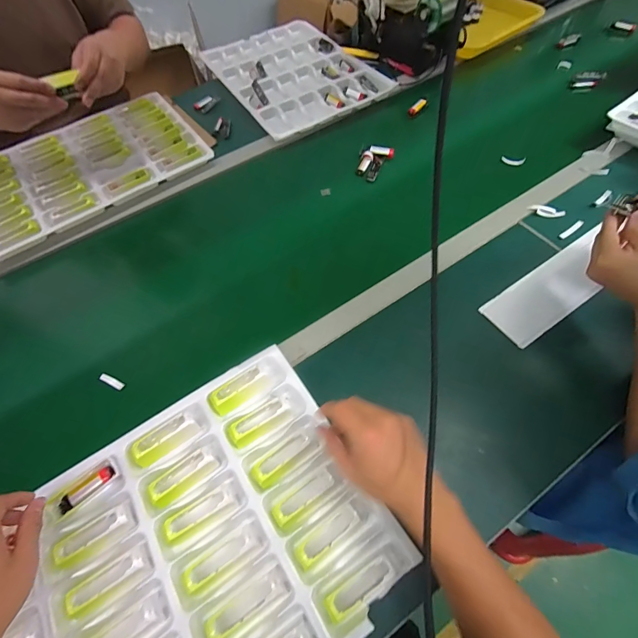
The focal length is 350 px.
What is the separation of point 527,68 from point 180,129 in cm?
81.4

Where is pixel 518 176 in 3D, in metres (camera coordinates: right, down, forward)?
(0.366, -0.263, 0.645)

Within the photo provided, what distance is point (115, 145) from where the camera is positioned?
72.9cm

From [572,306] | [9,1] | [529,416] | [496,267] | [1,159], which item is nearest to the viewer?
[529,416]

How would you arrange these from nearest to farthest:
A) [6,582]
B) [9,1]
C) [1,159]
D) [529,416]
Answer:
[6,582] → [529,416] → [9,1] → [1,159]

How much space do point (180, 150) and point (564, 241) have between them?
2.396 ft

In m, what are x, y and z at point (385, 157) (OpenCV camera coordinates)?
(0.132, -0.321, 0.697)

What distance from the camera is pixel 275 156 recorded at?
2.311ft

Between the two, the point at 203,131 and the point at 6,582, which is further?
the point at 203,131

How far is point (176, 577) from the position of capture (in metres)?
0.37

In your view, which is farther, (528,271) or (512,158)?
(512,158)

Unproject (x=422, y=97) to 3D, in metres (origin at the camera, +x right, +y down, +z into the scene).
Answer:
(0.227, -0.484, 0.765)

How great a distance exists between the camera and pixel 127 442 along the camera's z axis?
1.430ft

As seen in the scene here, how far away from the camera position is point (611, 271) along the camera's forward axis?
410 mm

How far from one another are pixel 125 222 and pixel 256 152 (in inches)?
11.60

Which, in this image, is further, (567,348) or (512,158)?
(512,158)

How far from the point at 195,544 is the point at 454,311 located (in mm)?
447

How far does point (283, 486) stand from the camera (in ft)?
1.33

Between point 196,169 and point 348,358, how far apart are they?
0.50 metres

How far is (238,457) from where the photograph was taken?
41.9cm

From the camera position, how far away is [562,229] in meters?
0.57

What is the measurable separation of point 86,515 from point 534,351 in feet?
1.96

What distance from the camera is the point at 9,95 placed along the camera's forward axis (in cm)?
54.6
